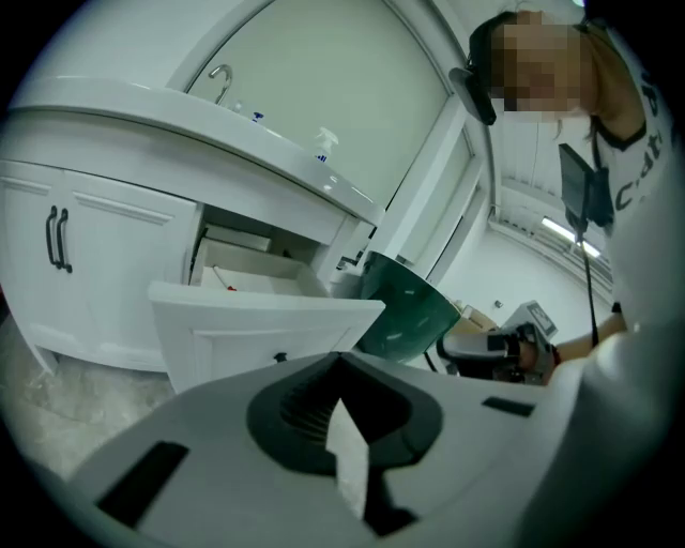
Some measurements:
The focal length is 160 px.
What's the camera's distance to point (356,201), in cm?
31.4 cm or so.
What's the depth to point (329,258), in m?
About 0.404 m from the camera.
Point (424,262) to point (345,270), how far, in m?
~1.235 m
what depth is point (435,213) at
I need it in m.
It's roughly 1.651 m from the lens.
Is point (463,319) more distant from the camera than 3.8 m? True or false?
False.
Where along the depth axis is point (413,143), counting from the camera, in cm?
Close to 108.1 cm.
